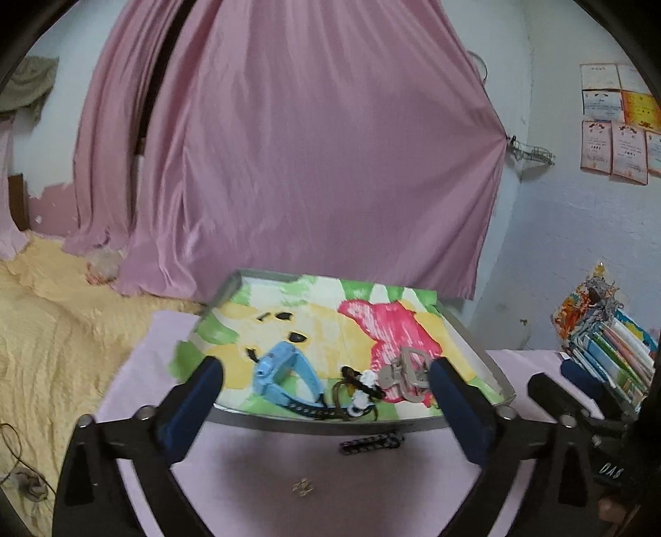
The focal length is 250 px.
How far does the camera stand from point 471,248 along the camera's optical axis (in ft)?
3.582

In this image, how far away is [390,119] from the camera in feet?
2.756

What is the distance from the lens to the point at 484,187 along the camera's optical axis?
0.960 meters

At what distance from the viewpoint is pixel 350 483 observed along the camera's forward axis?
152 mm

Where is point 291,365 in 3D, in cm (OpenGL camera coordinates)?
(-3.4, -7.3, -23.2)

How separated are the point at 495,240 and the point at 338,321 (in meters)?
1.274

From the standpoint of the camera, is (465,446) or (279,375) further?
(279,375)

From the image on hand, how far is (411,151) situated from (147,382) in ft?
3.598

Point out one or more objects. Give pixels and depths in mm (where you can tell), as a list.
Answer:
- metal tray (331, 426): 173 mm
- pink curtain (310, 165): 875 mm
- black beaded bracelet (370, 442)
- blue watch (281, 372): 214 mm

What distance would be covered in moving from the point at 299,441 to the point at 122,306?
2.494ft

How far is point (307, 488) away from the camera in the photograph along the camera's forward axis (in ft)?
0.469

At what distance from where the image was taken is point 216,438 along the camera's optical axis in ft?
0.533

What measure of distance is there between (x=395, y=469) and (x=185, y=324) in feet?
0.915

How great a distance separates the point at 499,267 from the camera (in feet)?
4.000

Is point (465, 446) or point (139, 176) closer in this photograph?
point (465, 446)

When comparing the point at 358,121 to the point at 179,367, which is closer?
the point at 179,367

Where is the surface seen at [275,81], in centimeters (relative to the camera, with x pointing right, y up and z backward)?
(-19.8, 79.2, -72.4)

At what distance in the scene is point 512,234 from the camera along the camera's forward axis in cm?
112.7
